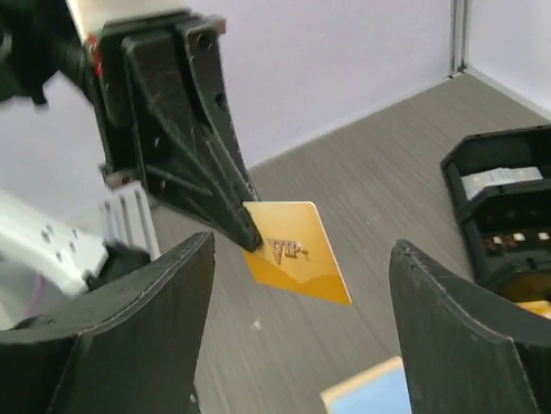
Q1. what is distance of the spot at (x=358, y=340) to the camera
In centimetres, please. Round it. Answer in a sentence.
A1. The spot at (x=358, y=340) lies at roughly 55 cm from the camera.

Q2. Let me know the depth of the spot at (x=431, y=21). In centimetres, please. Round it. Answer in a sentence.
A2. The spot at (x=431, y=21) lies at roughly 86 cm from the camera.

Q3. From where this photo was taken, how far away is the spot at (x=544, y=2)? In centimetres, please. Round it. Answer in a sentence.
A3. The spot at (x=544, y=2) is at a depth of 67 cm.

Q4. Which is the closer of the two, the spot at (x=131, y=165) or the spot at (x=492, y=94)? Answer in a sentence.
A4. Weighing the spot at (x=131, y=165) against the spot at (x=492, y=94) for camera distance, the nearer is the spot at (x=131, y=165).

